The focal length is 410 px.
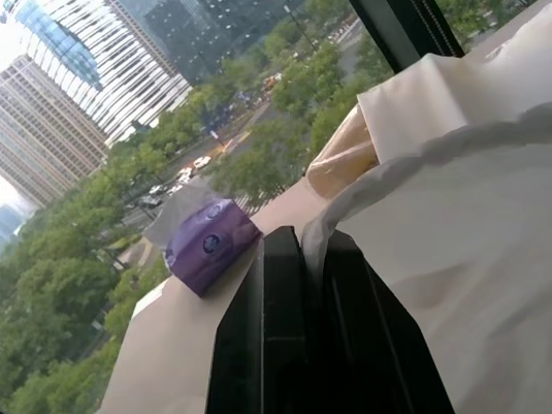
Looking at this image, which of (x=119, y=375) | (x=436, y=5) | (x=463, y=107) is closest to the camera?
(x=463, y=107)

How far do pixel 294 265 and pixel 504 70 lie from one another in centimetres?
37.7

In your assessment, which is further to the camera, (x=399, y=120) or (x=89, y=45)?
(x=89, y=45)

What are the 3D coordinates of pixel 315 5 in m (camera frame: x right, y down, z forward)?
(0.097, -0.502, 1.018)

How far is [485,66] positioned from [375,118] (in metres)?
0.117

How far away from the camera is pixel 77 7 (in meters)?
0.934

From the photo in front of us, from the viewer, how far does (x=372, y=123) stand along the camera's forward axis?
377 millimetres

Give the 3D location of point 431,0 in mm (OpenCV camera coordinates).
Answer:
(305, -405, 807)

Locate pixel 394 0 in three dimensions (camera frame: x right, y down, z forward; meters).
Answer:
(0.240, -0.420, 0.835)

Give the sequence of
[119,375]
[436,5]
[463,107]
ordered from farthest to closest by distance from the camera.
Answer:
[436,5]
[119,375]
[463,107]

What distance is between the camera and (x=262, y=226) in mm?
524

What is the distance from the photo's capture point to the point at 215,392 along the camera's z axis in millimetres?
60

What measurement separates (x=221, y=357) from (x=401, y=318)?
0.100 ft

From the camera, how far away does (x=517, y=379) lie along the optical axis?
17.6cm

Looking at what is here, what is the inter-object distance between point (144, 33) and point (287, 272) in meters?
1.043

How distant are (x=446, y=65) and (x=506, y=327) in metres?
0.263

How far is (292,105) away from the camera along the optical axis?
109.8cm

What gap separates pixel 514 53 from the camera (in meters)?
0.375

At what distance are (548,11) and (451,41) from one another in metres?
0.484

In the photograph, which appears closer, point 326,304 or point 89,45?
point 326,304

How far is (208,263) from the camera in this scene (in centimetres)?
46.6

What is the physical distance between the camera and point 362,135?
41.1 cm

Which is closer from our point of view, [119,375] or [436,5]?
[119,375]
